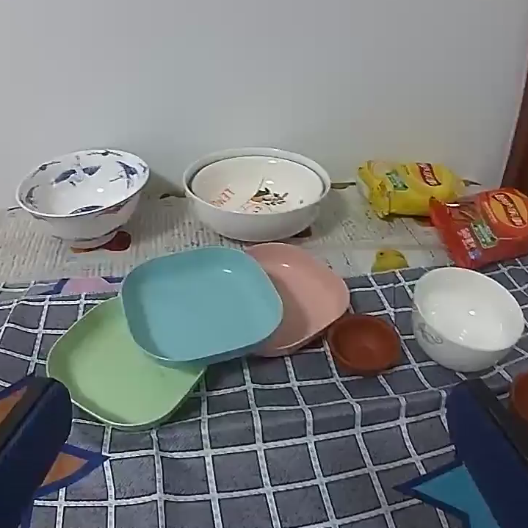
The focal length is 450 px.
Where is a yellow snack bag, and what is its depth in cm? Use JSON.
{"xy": [396, 189], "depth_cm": 63.3}
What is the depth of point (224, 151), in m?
0.67
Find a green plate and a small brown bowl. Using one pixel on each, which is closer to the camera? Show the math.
Green plate: at (123, 387), depth: about 39.5 cm
Small brown bowl: at (363, 344), depth: about 43.7 cm
Depths: 39.5 < 43.7
Closer to the camera: green plate
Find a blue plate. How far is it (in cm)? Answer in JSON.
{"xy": [204, 305], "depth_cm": 44.3}
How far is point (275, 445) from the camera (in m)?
0.35
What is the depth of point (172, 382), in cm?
39.0
